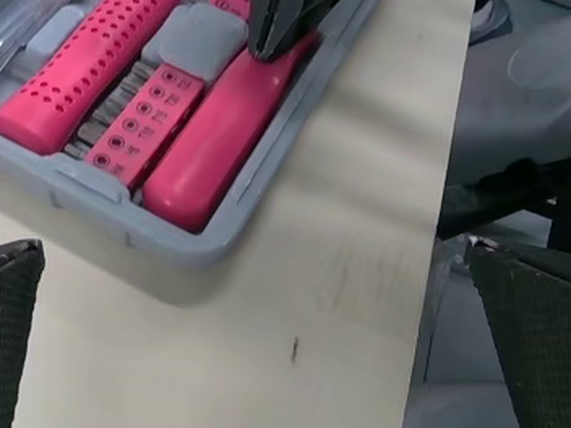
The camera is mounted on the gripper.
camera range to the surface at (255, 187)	6.8 inches
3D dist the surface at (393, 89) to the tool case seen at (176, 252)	3.9 inches
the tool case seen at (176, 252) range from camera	6.4 inches
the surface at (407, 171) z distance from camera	8.0 inches
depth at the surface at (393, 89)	8.6 inches
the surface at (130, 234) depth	6.5 inches
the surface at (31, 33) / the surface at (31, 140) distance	1.8 inches
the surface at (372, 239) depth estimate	7.4 inches
